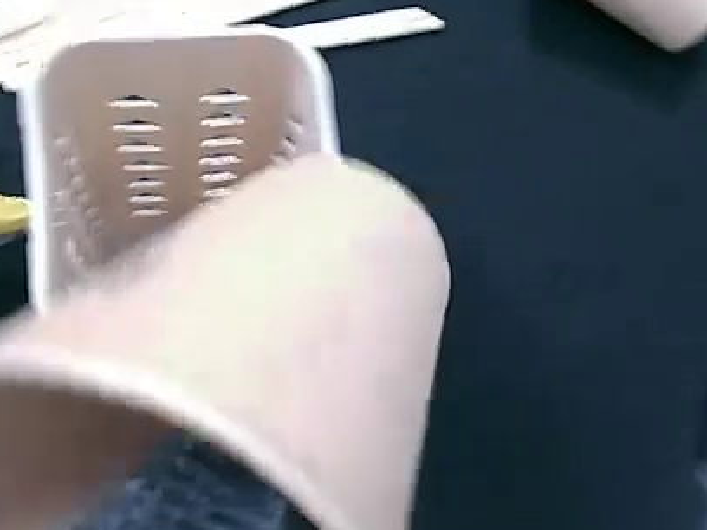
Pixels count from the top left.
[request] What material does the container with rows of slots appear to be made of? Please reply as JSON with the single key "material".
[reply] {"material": "plastic"}
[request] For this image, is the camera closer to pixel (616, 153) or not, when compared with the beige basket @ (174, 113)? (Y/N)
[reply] N
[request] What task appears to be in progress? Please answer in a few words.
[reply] Possibly moving an object near a container
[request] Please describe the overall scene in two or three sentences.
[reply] A pale, slotted basket rests on a dark surface, with a large, blurred, pale pinkish object with a curved rim in front of it. Light-coloured flat strips lie behind the basket, and a small part of something yellow is visible at the left edge. Another pale object is partly visible in the upper right corner.
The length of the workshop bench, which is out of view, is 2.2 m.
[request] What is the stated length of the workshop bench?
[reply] The stated length of the workshop bench is 2.2 m.
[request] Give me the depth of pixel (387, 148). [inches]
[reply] Maybe 14 inches.
